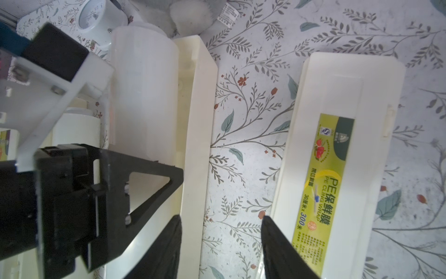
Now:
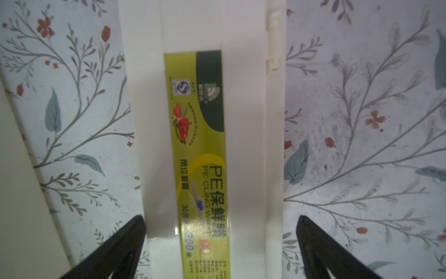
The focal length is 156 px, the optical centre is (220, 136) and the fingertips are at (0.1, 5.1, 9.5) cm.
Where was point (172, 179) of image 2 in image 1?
[303, 177]
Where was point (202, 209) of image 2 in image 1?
[317, 202]
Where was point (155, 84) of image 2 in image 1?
[310, 126]
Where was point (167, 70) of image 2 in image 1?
[319, 121]
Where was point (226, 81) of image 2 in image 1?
[353, 135]
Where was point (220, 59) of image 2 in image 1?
[352, 123]
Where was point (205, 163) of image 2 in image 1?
[327, 175]
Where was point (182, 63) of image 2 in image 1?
[329, 120]
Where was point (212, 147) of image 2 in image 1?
[334, 167]
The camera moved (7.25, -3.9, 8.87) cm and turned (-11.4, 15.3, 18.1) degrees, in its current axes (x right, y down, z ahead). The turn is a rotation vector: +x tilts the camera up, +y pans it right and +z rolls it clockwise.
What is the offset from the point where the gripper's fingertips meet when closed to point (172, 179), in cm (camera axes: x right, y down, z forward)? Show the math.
Same point in image 1: (303, 177)
Lens distortion: small
Corrected for the turn = (303, 177) rotated by (11.4, -15.3, -18.1) degrees = (258, 125)
Shift in x = 258 - 172 = 86 px
Pixels from centre = 258 - 220 = 38 px
Depth = (focal length · move right - pixels from centre · move ahead) / shift = (156 · 7.25 - 38 · 8.87) / 86 = (1131 - 337.06) / 86 = 793.94 / 86 = 9.2 cm
Right of the camera ≈ -2.9 cm
Down from the camera ≈ 2.4 cm
From the fingertips = (right, down, depth) - fingertips = (-2.9, 2.4, 9.2) - (0.1, 5.1, 9.5) = (-3.0, -2.7, -0.3) cm
Is that point where the fingertips would close? no
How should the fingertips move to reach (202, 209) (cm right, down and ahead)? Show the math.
Same point in image 1: (317, 202)
Lens distortion: small
Corrected for the turn = (317, 202) rotated by (11.4, -15.3, -18.1) degrees = (272, 141)
Shift in x = 272 - 202 = 70 px
Pixels from centre = 272 - 220 = 52 px
Depth = (focal length · move right - pixels from centre · move ahead) / shift = (156 · 7.25 - 52 · 8.87) / 70 = (1131 - 461.24) / 70 = 669.76 / 70 = 9.6 cm
Right of the camera ≈ -1.1 cm
Down from the camera ≈ 4.2 cm
From the fingertips = (right, down, depth) - fingertips = (-1.1, 4.2, 9.6) - (0.1, 5.1, 9.5) = (-1.2, -0.9, 0.1) cm
Is that point where the fingertips would close? yes
